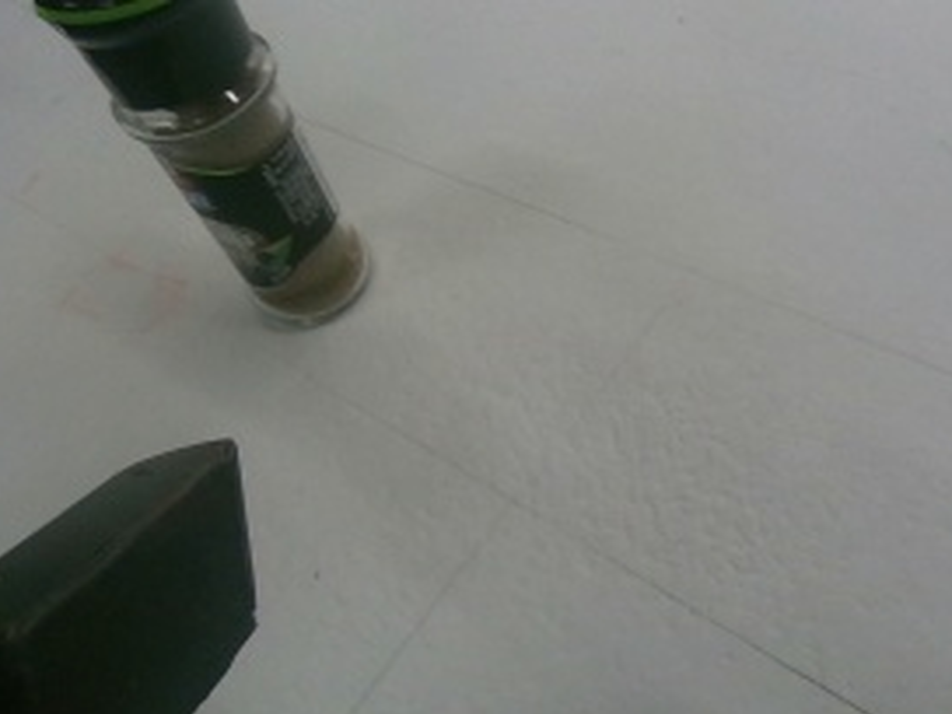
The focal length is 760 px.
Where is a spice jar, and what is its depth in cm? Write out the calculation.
Pixel: (229, 166)
Endpoints: (164, 173), (279, 87)
Apparent span = sqrt((279 - 164)^2 + (173 - 87)^2) = 144 px
Physical span: about 3.7 cm
Distance from the camera = focal length * physical span / apparent span = 760 * 3.7 / 144 = 19.5 cm
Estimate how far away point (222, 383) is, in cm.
24.0
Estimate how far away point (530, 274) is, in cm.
24.5
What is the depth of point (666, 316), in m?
0.228
